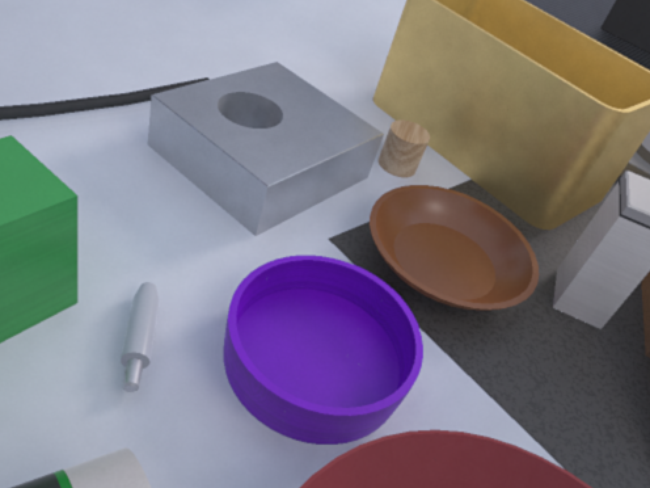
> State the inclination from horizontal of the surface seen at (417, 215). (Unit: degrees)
35
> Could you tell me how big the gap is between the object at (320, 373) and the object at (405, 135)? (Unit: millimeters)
106
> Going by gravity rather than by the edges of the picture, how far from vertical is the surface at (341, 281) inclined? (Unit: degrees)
3
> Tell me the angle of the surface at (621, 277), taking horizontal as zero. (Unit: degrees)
90
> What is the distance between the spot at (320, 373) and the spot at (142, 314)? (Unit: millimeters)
68
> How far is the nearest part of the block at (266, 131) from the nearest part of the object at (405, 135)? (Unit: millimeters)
15
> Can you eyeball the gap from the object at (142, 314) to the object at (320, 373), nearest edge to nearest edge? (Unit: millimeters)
25
